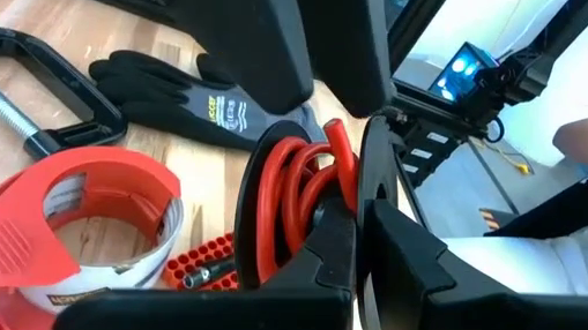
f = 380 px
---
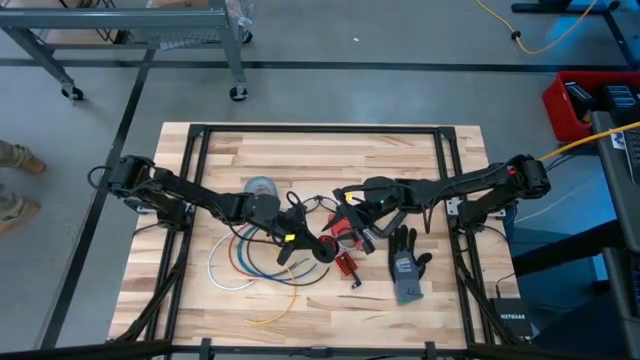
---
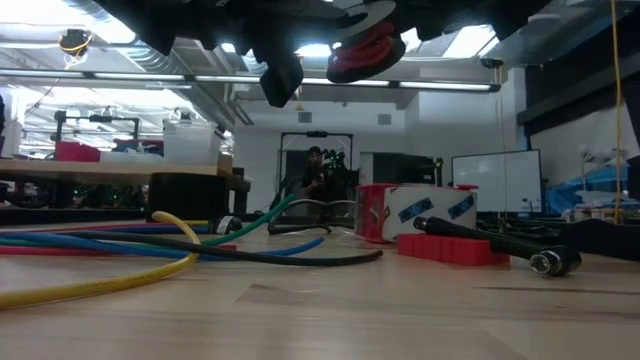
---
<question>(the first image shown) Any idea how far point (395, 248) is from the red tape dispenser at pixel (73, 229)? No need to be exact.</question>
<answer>0.25 m</answer>
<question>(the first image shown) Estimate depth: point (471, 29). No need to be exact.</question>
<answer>2.74 m</answer>
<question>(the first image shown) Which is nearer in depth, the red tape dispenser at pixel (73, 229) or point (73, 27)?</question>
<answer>The red tape dispenser at pixel (73, 229)</answer>
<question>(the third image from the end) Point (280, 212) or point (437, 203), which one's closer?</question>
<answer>Point (280, 212)</answer>
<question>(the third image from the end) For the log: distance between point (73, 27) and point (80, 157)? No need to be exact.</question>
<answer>0.24 m</answer>
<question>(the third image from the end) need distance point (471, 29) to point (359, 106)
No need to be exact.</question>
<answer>3.13 m</answer>
